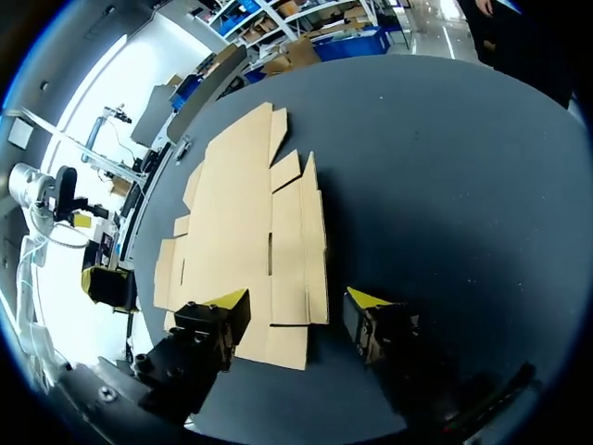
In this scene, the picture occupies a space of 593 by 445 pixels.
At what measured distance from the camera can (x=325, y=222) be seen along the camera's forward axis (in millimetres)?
168

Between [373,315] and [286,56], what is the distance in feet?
7.091

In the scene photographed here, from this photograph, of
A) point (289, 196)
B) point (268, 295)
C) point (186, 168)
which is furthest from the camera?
point (186, 168)

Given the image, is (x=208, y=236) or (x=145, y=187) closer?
(x=208, y=236)

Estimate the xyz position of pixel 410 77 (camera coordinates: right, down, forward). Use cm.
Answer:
(14.3, -18.6, 16.6)

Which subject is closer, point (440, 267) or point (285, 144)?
point (440, 267)

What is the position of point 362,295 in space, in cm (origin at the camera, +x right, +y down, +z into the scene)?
(3.5, 3.9, 9.7)

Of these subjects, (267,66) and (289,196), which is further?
(267,66)

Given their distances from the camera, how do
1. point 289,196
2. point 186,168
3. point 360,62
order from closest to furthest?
point 289,196
point 360,62
point 186,168

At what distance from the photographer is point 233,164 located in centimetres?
29.4

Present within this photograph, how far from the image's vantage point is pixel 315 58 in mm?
1599

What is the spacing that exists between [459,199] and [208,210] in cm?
31.6

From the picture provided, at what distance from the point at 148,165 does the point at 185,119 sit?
26.55 inches

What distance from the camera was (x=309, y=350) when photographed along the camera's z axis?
133 mm

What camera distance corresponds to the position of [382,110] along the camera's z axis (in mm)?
174

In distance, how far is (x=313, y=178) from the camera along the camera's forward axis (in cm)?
17.4

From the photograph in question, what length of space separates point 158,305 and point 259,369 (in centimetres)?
29.5

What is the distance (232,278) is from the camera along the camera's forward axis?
0.675 feet

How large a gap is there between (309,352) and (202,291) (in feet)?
0.562

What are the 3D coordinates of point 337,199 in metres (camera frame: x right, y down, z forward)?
(0.034, -0.020, 0.169)

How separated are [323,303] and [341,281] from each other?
2.2 centimetres

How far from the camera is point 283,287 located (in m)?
0.163

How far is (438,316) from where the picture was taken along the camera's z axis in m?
0.094
